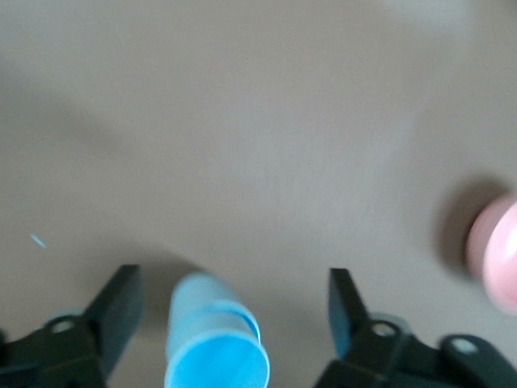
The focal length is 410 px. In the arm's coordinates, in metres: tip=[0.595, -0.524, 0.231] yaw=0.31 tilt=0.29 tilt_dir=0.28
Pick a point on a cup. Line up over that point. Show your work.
Cup: at (200, 340)
Spot straight below the gripper: (179, 187)
Gap right in the image ≈ -0.003 m
Gap up in the image ≈ -0.077 m
Image right, in the arm's axes = (cos(yaw), sin(yaw)) = (cos(0.31), sin(0.31)) = (0.952, 0.305)
Image up, in the arm's axes = (-sin(yaw), cos(yaw)) = (-0.305, 0.952)
Move = gap right · image right + gap up · image up = -0.003 · (0.952, 0.305) + (-0.077) · (-0.305, 0.952) = (0.021, -0.074) m
Goal = tip + move = (0.595, -0.524) + (0.021, -0.074) = (0.616, -0.598) m
Length of the move = √(0.021² + (-0.074)²) = 0.077 m
Lined up before the move (within 0.02 m)? 0.077 ≥ 0.02, so no
